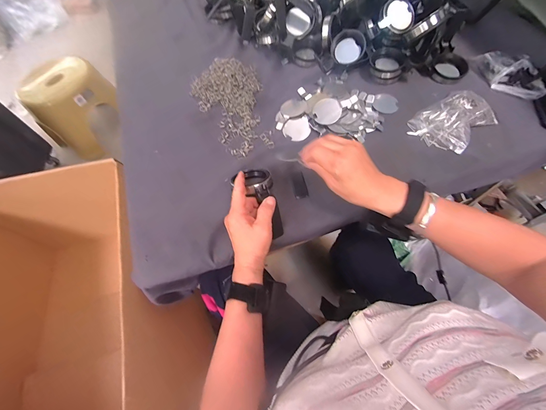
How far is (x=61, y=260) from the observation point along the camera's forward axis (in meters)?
0.875

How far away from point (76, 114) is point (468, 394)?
53.80 inches

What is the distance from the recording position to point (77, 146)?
42.33 inches

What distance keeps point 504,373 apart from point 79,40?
231.9 centimetres

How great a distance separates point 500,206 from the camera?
0.903m

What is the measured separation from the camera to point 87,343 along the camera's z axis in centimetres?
88.0

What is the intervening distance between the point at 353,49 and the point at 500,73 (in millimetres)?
297

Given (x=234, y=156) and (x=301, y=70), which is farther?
(x=301, y=70)

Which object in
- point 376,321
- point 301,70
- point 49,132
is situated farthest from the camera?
point 49,132

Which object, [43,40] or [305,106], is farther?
[43,40]

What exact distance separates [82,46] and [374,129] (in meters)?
1.998

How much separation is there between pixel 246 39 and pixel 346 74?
0.869 ft

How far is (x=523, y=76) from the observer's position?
1.662 feet

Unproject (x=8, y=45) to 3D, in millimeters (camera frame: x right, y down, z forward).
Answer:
(-1578, -951, 1512)

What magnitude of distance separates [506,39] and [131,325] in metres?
1.163

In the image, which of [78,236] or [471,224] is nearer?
[471,224]

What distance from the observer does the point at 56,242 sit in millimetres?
868

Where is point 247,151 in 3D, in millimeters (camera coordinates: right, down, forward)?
(-49, -105, 493)

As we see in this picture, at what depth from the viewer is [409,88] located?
52.8cm

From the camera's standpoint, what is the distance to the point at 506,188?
0.770 m

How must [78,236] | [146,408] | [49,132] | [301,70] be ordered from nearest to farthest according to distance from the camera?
1. [146,408]
2. [301,70]
3. [78,236]
4. [49,132]

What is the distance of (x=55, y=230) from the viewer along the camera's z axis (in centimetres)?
86.5

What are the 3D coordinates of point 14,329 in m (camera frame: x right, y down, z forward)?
(-0.749, 0.359, 0.732)
